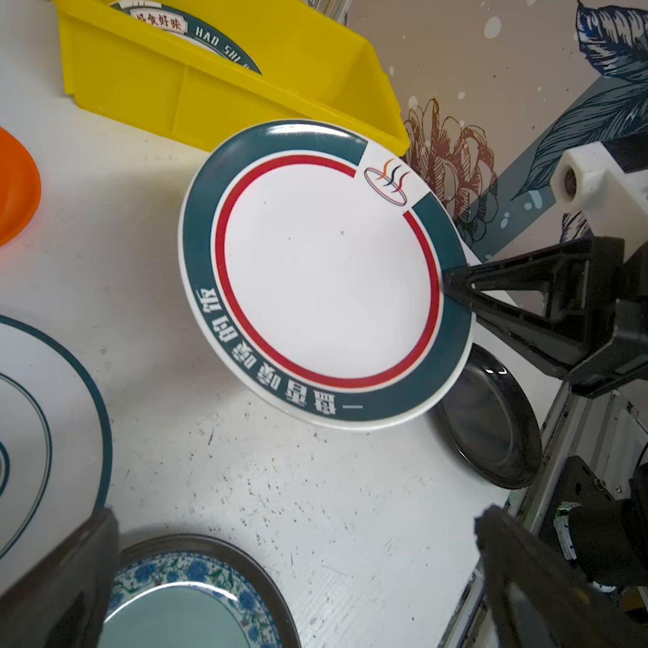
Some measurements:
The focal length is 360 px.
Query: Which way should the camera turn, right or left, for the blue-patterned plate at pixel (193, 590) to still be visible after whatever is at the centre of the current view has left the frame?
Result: left
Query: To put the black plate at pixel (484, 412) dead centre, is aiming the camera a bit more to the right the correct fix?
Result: yes
